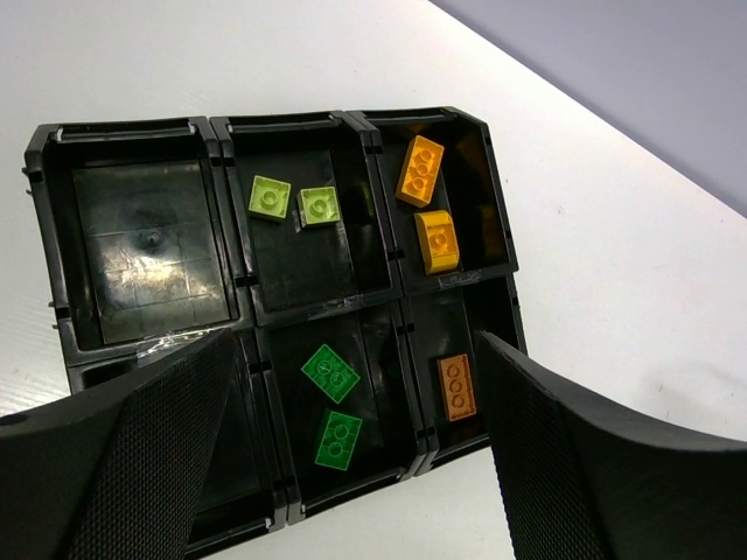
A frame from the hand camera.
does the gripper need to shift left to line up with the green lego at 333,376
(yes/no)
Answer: yes
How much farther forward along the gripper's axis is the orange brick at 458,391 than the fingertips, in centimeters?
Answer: 13.1cm
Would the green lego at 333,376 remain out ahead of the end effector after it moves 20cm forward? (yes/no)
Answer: no
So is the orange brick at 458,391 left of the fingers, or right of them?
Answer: right
